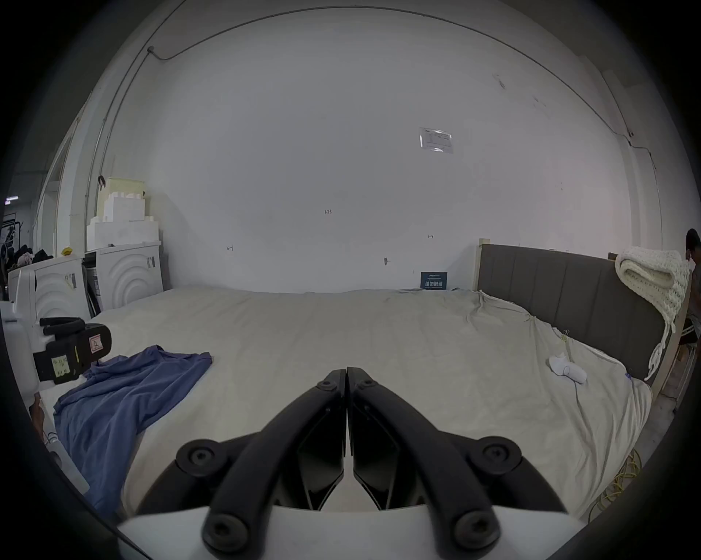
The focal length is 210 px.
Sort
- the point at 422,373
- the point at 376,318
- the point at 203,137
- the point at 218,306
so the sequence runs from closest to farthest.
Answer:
the point at 422,373
the point at 376,318
the point at 218,306
the point at 203,137

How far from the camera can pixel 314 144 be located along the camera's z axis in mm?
1053

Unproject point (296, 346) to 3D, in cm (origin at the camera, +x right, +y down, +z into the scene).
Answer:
(-15.1, 18.3, 55.1)

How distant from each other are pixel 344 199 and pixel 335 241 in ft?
0.812

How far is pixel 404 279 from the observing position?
3.979ft

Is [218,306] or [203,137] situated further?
[203,137]

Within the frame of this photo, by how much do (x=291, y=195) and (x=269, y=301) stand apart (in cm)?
62.0

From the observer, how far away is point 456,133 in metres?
1.020

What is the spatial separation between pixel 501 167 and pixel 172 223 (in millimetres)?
2393

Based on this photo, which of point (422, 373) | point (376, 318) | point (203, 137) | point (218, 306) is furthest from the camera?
point (203, 137)

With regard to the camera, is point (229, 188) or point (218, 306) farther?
point (229, 188)

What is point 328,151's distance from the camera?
106.5cm

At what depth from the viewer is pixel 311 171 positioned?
1089 millimetres

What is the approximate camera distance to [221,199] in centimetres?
110.9

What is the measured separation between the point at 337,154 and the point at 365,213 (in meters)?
0.395

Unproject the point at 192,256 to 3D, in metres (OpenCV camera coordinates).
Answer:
(-1.116, -0.168, 1.182)

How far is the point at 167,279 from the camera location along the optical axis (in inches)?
47.57

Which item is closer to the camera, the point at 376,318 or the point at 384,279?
the point at 376,318

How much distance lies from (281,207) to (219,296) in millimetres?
616

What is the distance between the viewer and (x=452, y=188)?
110.2 centimetres

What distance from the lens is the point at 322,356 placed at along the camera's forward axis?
51.0cm

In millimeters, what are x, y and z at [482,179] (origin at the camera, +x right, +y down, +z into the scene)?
(861, -664, 1081)

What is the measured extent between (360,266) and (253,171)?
2.906 feet
